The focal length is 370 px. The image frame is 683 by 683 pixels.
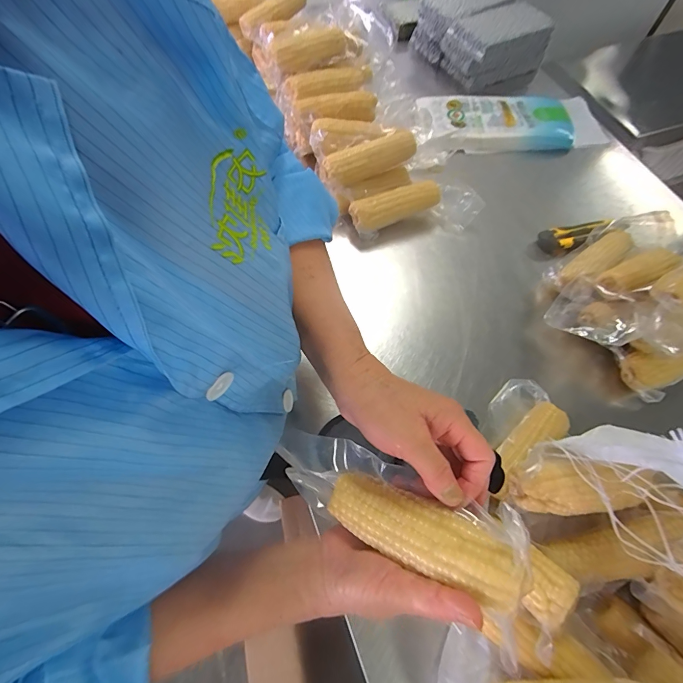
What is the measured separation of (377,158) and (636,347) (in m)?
0.45

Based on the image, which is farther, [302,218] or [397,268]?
[397,268]

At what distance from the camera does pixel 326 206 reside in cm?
35.2

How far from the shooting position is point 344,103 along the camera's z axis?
0.64 metres

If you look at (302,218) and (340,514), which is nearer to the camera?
(340,514)

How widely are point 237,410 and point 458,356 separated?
36.7cm

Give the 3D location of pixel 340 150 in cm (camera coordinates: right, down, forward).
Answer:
(-0.2, -29.9, 58.5)

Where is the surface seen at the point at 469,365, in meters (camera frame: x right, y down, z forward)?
(0.180, 0.034, 0.524)

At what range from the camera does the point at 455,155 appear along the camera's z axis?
0.72 meters

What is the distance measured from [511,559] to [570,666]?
218 millimetres

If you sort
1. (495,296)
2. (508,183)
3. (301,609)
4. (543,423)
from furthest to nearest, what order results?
(508,183) > (495,296) > (543,423) > (301,609)

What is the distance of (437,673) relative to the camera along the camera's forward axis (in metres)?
0.37

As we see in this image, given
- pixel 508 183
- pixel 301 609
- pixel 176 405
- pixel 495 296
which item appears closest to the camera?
pixel 176 405

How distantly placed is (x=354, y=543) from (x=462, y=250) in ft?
1.60

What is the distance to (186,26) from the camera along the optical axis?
15.7cm

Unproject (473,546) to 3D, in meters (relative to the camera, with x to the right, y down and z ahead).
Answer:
(0.085, 0.132, 0.241)

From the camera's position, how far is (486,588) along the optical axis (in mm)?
230

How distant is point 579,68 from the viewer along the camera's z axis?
1.32 metres

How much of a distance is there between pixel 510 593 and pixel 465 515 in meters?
0.05

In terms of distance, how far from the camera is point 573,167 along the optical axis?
2.388ft

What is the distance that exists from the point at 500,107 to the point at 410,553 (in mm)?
804

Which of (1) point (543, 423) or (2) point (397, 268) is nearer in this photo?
(1) point (543, 423)

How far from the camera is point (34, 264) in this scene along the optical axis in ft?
0.39
